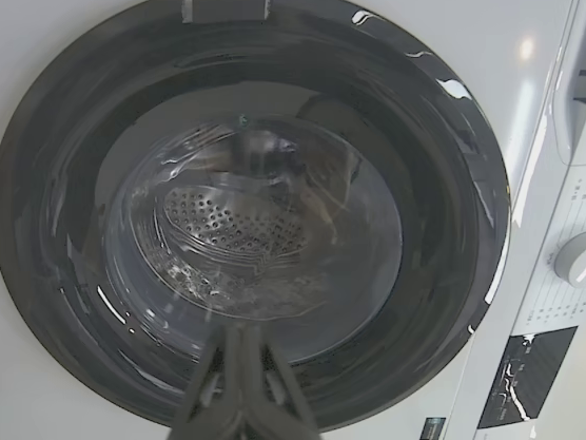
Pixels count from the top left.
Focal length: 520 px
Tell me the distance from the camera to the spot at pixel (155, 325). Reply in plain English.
That's 611mm.
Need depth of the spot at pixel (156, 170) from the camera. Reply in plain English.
539mm or so.
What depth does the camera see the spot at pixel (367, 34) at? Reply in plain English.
It's 454mm away.
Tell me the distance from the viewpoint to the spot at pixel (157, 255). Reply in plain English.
Depth: 592mm.
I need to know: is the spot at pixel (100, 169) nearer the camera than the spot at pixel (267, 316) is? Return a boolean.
true
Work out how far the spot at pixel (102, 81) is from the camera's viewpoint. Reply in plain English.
Around 460mm.
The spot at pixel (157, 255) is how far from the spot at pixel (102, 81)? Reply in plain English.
Just about 208mm.
